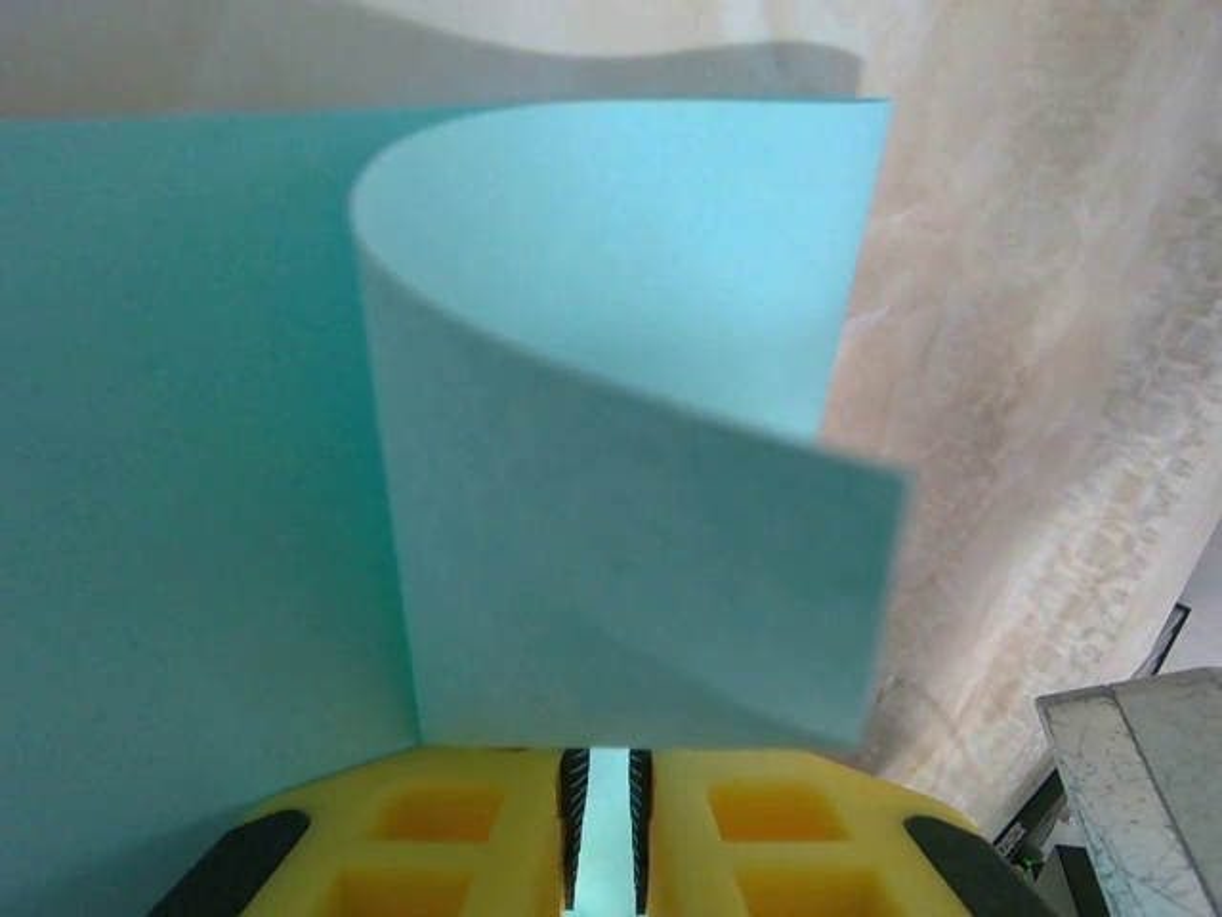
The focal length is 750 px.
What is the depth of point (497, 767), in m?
0.073
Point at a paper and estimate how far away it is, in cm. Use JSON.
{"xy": [608, 285], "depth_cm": 6.4}
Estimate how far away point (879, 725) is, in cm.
17.7
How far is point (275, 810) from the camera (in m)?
0.064
